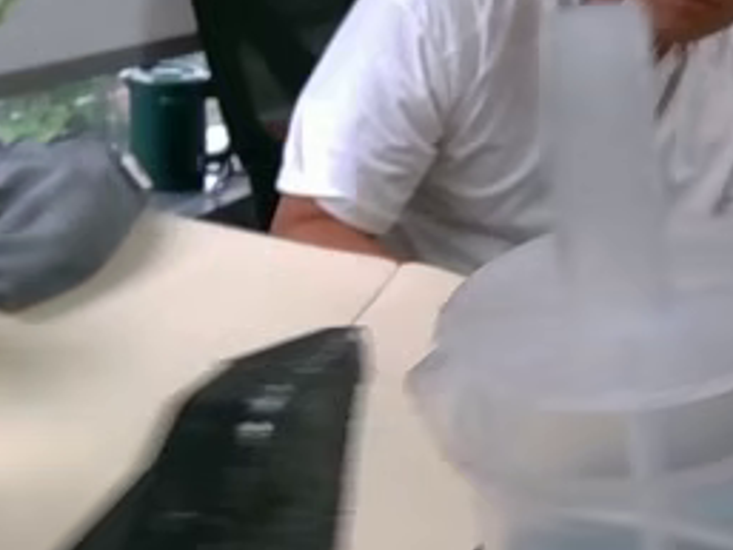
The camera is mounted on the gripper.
Guess how far the surface at [628, 161] is from the lens.
A: 10.9 cm
B: 3.3 cm
C: 6.0 cm
D: 1.8 cm
A
How far off is the surface at [700, 545] from the surface at [312, 115]?
A: 127.9 cm
B: 251.5 cm
C: 91.2 cm
D: 179.4 cm
C
Need to know if the surface at [67, 189] is further from the camera than the surface at [597, 35].
A: Yes
B: No
A
Okay, the surface at [700, 545] versus the surface at [124, 303]: which one's closer to the camera?
A: the surface at [124, 303]
B: the surface at [700, 545]
B
Depth reading at the surface at [312, 115]?
A: 211.4 cm
B: 99.7 cm
B
Camera-to-surface at [118, 306] range?
A: 14.0 cm
B: 23.2 cm
C: 63.6 cm
D: 38.5 cm
C
